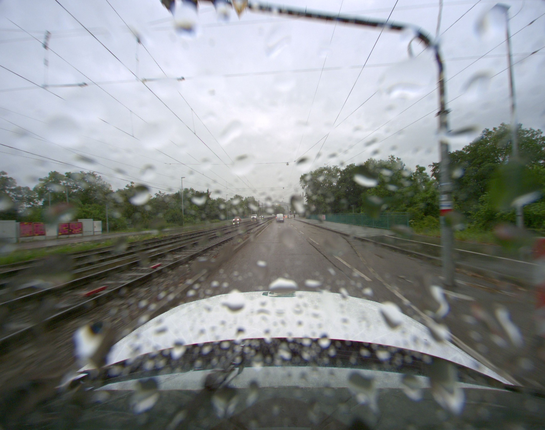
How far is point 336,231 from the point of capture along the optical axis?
17.5 m

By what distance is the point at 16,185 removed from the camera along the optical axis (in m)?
30.2

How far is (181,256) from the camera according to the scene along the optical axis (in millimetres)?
7518

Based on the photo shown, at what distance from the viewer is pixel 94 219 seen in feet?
74.7

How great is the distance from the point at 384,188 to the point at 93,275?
22.0 metres

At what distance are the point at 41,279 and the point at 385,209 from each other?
72.7 ft

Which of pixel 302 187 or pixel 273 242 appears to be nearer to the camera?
pixel 273 242

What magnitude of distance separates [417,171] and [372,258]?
598 inches

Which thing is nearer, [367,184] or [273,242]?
[273,242]

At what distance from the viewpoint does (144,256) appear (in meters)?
8.38

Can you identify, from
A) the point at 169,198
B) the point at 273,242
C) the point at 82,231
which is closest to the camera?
the point at 273,242

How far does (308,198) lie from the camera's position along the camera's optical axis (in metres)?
57.0

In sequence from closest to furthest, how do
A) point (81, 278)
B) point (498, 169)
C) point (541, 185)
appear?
1. point (81, 278)
2. point (541, 185)
3. point (498, 169)

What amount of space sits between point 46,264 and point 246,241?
748 centimetres

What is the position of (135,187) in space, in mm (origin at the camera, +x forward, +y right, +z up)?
(40711, -28032, 5224)

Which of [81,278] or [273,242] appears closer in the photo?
[81,278]

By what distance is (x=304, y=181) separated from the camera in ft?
210

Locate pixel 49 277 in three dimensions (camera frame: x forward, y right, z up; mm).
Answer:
(5605, -6243, -1724)

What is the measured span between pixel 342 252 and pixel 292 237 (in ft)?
18.8

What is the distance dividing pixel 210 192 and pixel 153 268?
68.3 metres

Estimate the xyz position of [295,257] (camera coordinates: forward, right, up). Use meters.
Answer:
(7.16, 0.68, -1.53)

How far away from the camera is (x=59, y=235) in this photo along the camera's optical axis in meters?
17.5

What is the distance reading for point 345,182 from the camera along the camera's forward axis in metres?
62.9
